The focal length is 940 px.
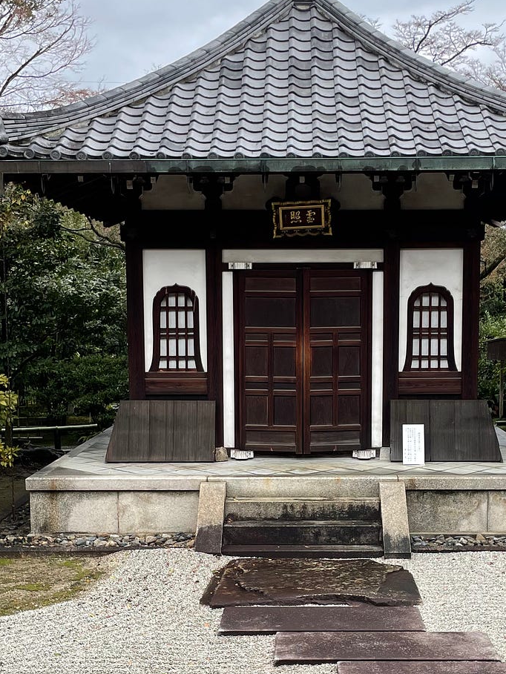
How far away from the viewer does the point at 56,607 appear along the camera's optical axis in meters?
6.98

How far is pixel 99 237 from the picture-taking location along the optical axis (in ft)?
53.8

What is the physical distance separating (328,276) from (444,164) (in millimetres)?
1913

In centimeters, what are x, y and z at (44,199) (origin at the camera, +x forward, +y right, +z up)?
(1359, -288, 187)

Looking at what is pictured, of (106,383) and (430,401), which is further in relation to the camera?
(106,383)

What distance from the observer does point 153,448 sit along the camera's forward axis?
1051 centimetres

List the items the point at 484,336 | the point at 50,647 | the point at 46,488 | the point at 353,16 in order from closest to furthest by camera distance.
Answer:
the point at 50,647, the point at 46,488, the point at 353,16, the point at 484,336

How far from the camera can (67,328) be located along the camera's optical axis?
46.8 ft

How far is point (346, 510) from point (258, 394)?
81.1 inches

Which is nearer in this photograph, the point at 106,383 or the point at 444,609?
the point at 444,609

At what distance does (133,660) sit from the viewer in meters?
5.73

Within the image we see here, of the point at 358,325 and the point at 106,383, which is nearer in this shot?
the point at 358,325

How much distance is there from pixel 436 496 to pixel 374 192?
3437mm

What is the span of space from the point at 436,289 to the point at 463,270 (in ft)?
1.19

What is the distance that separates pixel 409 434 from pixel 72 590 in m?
4.38

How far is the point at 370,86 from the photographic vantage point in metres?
11.0

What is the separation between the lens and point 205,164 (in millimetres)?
9444

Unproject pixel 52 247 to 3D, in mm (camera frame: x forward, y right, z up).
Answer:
(14131, -2897, 1267)

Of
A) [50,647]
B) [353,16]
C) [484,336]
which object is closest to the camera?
[50,647]

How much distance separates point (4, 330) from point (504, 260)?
972 centimetres

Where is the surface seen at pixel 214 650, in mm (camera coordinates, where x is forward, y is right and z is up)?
(5875, -254, -2010)

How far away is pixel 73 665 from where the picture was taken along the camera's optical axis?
5663 mm

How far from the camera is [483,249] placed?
1963 centimetres
